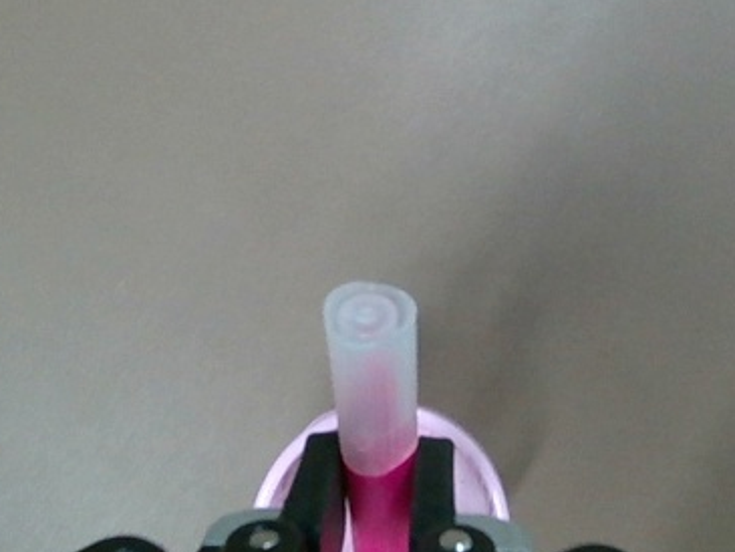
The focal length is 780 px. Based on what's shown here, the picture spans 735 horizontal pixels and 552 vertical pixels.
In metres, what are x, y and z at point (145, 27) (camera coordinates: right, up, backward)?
(-0.111, 0.125, -0.391)

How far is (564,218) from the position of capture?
0.390 metres

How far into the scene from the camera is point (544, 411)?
1.244ft

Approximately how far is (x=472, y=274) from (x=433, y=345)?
1.55 inches

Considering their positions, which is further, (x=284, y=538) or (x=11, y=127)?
(x=11, y=127)

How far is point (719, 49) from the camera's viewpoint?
0.404 meters

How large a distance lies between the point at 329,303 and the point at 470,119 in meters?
0.280

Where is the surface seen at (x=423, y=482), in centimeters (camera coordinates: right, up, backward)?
(1.0, -3.7, -14.3)

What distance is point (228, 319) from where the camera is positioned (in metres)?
0.377

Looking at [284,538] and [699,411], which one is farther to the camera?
[699,411]

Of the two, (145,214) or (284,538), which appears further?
(145,214)

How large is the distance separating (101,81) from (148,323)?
0.398 ft

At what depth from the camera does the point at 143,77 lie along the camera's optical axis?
38.8 centimetres

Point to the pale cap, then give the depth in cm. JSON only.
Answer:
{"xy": [371, 367], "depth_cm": 12.9}

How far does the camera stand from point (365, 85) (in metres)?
0.393

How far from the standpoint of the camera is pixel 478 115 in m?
0.394

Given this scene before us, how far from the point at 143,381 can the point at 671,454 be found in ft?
0.837

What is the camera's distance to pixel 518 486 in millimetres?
375
